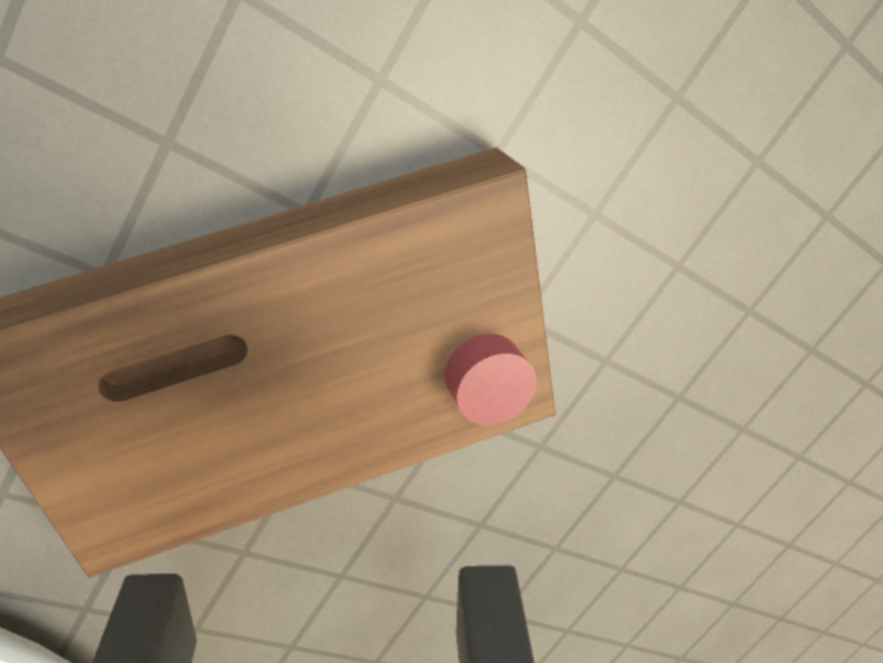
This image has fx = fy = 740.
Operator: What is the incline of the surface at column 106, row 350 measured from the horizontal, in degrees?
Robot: 0
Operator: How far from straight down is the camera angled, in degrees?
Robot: 34
